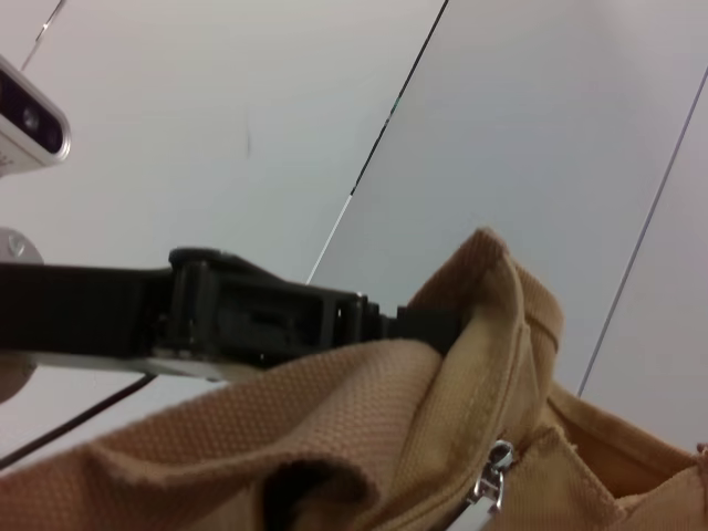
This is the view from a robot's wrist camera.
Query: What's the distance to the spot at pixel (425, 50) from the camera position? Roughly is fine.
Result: 37 in
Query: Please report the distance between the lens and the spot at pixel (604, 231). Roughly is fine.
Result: 25 in
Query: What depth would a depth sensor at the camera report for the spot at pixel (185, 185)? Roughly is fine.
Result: 30 in
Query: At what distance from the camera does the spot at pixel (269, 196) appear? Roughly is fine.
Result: 32 in
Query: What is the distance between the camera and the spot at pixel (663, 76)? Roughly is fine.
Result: 27 in
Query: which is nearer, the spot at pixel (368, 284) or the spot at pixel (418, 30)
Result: The spot at pixel (368, 284)
